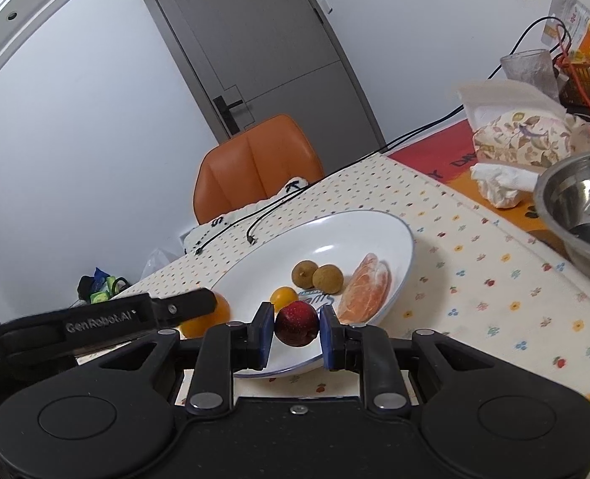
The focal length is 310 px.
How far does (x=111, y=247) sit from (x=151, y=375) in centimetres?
207.9

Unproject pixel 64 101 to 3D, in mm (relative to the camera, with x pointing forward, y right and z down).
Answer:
(1421, -1443, -854)

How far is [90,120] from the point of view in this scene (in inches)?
59.14

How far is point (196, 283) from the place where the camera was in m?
0.459

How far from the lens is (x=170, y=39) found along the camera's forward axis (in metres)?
1.409

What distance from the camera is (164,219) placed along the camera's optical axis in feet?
5.865

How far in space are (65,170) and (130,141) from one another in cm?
52.0

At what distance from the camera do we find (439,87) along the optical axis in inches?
37.47

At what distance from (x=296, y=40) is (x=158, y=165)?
3.502ft

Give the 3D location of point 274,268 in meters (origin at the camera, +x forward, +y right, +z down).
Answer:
(0.336, -0.022, 0.031)

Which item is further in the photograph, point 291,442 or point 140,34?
point 140,34

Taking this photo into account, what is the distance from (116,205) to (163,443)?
1999 millimetres

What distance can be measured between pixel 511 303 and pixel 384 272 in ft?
0.333

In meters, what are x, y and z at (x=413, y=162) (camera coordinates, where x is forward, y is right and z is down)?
(0.474, 0.191, -0.125)

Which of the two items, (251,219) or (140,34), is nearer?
(251,219)

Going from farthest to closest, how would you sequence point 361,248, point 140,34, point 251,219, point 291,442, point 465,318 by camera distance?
point 140,34
point 251,219
point 361,248
point 465,318
point 291,442

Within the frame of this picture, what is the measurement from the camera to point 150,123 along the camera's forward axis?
158.3cm

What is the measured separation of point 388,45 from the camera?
3.601ft

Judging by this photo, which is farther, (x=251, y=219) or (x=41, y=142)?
(x=41, y=142)

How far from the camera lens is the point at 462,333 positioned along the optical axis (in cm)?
17.3

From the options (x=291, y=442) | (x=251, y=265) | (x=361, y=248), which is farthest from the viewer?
(x=251, y=265)

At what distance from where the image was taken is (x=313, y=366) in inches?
6.92

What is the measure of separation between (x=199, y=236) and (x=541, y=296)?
0.943 m
